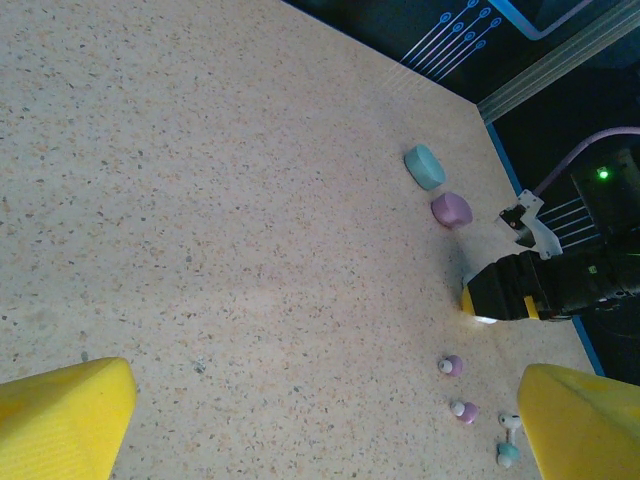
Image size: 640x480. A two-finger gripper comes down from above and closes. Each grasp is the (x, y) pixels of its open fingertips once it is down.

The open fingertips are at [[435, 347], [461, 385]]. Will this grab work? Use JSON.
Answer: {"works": true}

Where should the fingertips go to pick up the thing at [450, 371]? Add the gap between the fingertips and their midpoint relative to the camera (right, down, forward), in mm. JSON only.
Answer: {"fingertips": [[441, 345], [454, 388]], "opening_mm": 41, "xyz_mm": [127, 126, 385]}

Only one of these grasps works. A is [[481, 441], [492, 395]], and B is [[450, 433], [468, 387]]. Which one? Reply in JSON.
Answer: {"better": "B", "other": "misses"}

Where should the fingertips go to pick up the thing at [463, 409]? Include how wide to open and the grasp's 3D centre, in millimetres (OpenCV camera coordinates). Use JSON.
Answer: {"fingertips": [[454, 426], [464, 393]], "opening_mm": 39, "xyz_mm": [134, 163, 370]}

